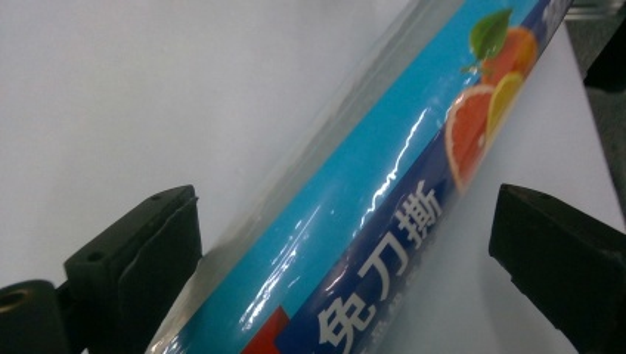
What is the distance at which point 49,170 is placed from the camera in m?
0.158

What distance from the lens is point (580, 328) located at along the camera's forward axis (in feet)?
0.218

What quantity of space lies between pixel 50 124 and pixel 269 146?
0.390 feet

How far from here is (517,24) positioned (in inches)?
4.31

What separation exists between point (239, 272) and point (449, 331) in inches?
3.64

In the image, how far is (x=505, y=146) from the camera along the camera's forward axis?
0.153m

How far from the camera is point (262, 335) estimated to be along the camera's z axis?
0.238 ft

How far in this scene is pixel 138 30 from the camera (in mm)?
194

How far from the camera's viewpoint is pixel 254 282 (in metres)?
0.078

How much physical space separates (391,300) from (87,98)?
0.187 meters

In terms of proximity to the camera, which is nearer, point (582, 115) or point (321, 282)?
point (321, 282)

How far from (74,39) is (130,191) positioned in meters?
0.115

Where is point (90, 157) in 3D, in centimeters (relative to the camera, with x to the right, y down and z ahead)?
(-11.2, -1.0, 16.0)

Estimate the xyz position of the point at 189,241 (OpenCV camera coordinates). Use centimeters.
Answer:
(-3.3, 1.7, 8.6)

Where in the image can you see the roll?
[355, 221]

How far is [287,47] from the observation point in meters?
0.183

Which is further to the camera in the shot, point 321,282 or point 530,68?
point 530,68

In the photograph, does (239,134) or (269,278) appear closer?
(269,278)
